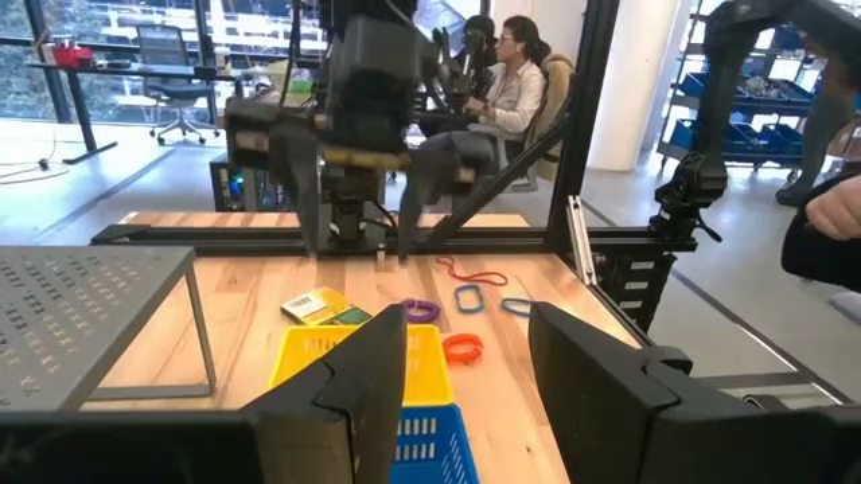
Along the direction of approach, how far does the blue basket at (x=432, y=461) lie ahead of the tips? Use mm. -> Approx. 183 millimeters
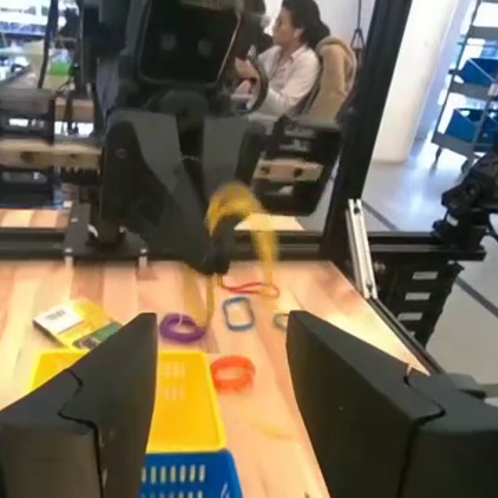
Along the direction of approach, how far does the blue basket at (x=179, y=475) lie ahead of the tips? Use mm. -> Approx. 151 millimeters
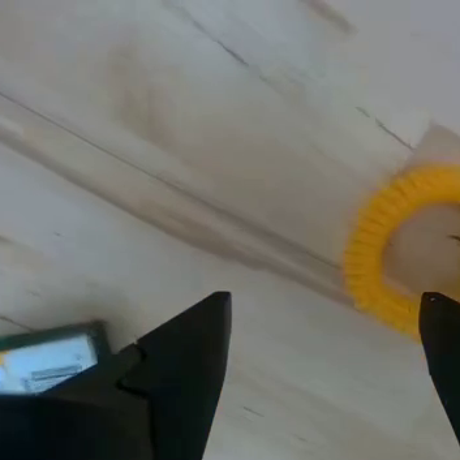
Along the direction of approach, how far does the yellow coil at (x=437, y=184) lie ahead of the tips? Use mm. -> Approx. 20 millimeters
